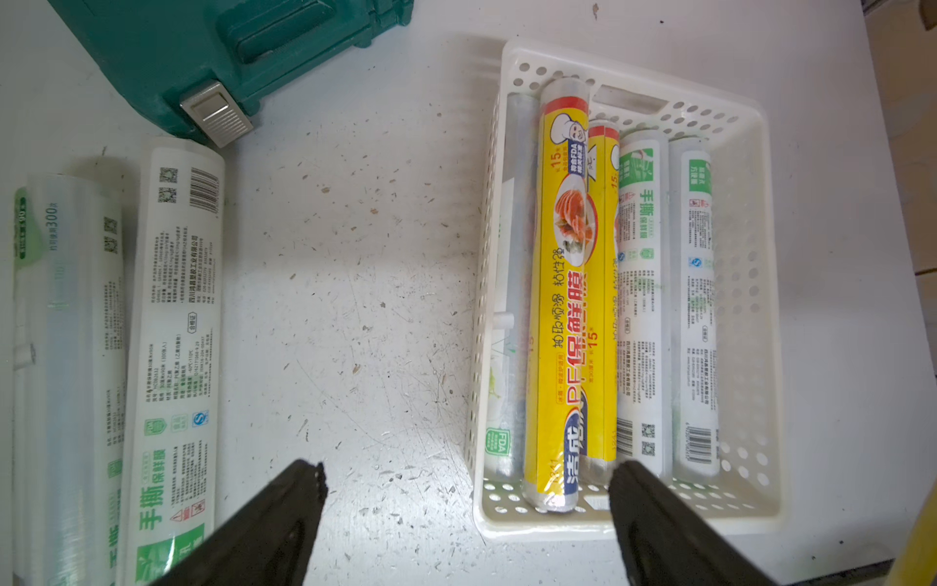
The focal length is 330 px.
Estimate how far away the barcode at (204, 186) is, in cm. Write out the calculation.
Physical size ≈ 2.6 cm
Edge pixels: (203, 209), (205, 172)
Size in the image = √((205 − 203)² + (209 − 172)²) = 37 px
Distance from the camera = focal length × physical size / size in the image = 330 × 2.6 / 37 = 23.2 cm
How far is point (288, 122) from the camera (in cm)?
29.2
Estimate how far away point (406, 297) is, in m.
0.295
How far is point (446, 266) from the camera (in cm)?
30.6
